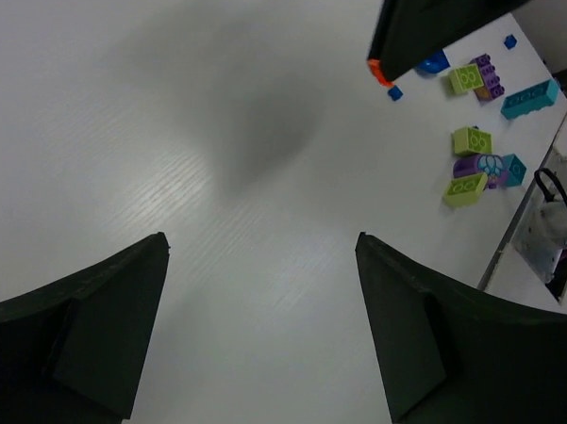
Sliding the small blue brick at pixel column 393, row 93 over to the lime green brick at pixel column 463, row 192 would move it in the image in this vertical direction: down.
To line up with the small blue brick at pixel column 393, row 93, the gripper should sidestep right.
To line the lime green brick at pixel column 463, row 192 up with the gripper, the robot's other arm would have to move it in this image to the left.
